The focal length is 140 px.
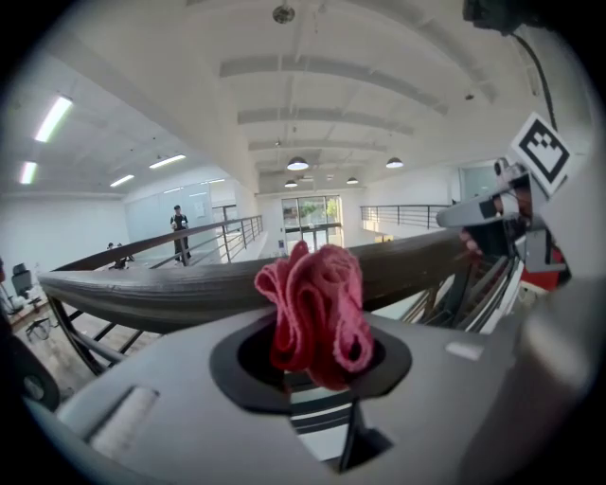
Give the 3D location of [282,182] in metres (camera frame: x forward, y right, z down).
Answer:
(7.093, -1.140, -2.783)

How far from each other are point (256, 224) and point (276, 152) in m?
3.081

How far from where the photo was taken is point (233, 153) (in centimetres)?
287.0

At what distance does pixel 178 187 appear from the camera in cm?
365.9

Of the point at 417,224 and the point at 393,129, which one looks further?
the point at 417,224

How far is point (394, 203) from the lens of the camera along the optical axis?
553.9 cm

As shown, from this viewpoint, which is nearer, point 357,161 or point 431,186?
point 431,186

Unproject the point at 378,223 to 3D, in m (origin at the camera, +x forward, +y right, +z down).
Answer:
(6.719, 3.726, -0.645)

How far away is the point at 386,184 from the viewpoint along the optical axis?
5795mm

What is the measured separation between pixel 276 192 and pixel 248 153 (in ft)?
8.917

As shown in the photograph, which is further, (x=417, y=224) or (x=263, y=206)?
(x=263, y=206)

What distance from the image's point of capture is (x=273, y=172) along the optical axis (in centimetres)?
691.7

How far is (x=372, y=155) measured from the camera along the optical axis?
5.740 metres

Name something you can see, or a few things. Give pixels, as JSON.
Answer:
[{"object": "handrail", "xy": [152, 289]}, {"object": "cloth", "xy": [317, 308]}]

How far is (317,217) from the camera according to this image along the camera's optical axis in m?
8.123

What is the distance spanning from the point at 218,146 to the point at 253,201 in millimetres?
4354

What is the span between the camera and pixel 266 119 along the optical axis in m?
2.932

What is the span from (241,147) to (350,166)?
5491mm
